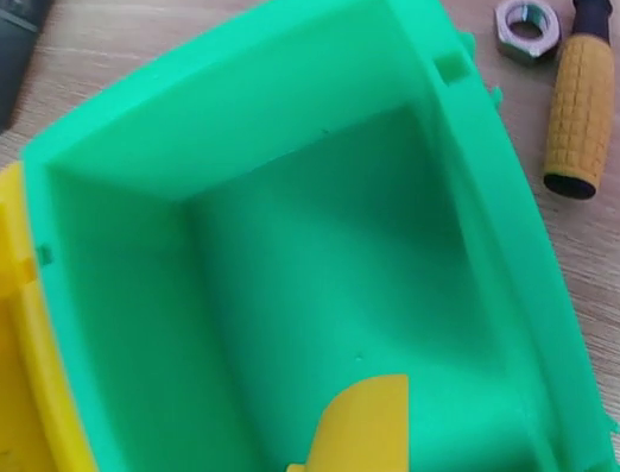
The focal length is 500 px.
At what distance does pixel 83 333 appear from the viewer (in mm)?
116

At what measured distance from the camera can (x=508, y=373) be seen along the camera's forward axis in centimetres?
15.4

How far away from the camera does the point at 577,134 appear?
139mm

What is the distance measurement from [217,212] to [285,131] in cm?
4.8

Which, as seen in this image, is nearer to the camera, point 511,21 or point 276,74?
point 276,74

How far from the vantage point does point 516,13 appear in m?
0.156

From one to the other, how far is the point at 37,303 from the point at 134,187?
54 millimetres

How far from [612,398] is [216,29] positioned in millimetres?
170

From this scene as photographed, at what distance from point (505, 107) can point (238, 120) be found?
93 mm

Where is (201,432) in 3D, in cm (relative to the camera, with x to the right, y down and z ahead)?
(-3.5, 6.2, 14.8)

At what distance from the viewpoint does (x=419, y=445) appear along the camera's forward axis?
162 mm

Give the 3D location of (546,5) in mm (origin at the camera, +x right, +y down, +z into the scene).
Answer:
(85, -85, 151)

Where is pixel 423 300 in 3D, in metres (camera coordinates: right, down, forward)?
(0.038, 0.022, 0.166)

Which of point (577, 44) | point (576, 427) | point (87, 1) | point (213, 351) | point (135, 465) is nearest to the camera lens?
point (576, 427)

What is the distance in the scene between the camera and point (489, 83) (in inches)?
6.56

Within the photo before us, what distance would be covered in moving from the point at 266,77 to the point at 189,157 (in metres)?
0.045

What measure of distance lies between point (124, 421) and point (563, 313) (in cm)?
10.6

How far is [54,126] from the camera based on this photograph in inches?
4.91

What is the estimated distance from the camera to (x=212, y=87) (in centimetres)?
12.1

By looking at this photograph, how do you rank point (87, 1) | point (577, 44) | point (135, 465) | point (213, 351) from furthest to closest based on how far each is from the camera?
point (87, 1) > point (213, 351) > point (577, 44) > point (135, 465)

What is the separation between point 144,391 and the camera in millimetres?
129

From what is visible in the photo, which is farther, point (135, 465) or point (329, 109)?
point (329, 109)
